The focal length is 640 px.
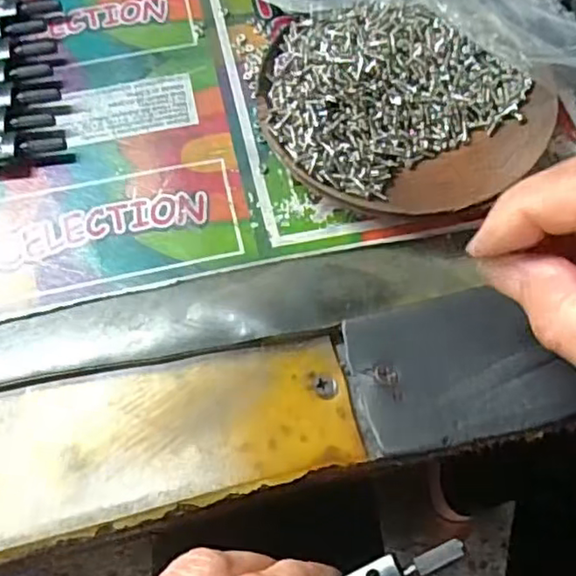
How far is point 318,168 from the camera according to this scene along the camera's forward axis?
0.781 ft

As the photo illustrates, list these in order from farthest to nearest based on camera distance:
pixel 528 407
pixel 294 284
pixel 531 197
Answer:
pixel 294 284
pixel 528 407
pixel 531 197

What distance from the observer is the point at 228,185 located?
0.838ft

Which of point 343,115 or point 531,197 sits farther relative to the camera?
point 343,115

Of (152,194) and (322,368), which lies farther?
(152,194)

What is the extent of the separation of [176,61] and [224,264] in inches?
4.26

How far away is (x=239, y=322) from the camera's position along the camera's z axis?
22.4 cm

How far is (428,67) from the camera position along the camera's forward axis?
0.828 ft

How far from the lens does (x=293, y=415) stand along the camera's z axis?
215mm

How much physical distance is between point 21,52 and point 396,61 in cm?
16.3

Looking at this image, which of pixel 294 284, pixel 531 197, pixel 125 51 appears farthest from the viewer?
pixel 125 51

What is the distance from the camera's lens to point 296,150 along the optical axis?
0.240 metres

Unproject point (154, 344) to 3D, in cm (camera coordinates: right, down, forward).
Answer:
(-4.6, 2.0, 22.1)

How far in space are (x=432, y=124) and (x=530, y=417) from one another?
118 mm

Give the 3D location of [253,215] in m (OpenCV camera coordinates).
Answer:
(-0.013, -0.028, 0.248)

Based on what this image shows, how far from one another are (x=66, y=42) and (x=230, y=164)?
102mm

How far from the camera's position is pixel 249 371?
221 millimetres

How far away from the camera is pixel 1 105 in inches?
10.33

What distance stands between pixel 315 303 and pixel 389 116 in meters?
0.081

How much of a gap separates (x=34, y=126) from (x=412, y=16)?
160 mm

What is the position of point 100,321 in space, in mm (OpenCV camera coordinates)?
(-67, 12, 226)

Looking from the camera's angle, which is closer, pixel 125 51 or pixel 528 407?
pixel 528 407

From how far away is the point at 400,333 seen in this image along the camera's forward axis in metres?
0.218
